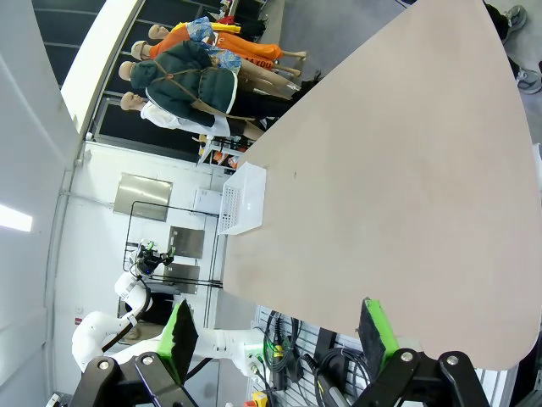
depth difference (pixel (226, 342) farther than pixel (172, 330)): 91 cm
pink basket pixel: No pink basket in view
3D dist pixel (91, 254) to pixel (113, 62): 299 cm
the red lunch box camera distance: No red lunch box in view
